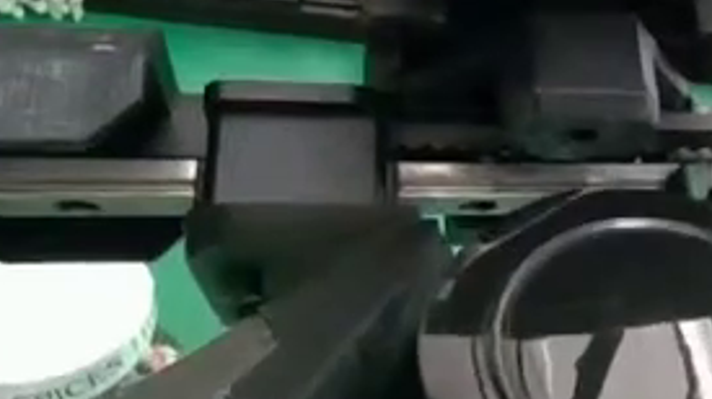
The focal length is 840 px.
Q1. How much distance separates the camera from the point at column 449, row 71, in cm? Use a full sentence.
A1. The point at column 449, row 71 sits 12.2 centimeters from the camera.

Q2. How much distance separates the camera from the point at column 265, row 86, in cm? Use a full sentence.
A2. The point at column 265, row 86 sits 12.3 centimeters from the camera.

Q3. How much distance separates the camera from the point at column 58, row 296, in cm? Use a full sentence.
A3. The point at column 58, row 296 sits 21.9 centimeters from the camera.

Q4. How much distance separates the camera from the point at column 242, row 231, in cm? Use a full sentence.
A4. The point at column 242, row 231 sits 11.6 centimeters from the camera.

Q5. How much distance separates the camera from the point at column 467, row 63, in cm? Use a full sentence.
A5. The point at column 467, row 63 sits 12.1 centimeters from the camera.

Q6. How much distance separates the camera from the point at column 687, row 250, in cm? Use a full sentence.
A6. The point at column 687, row 250 sits 8.1 centimeters from the camera.

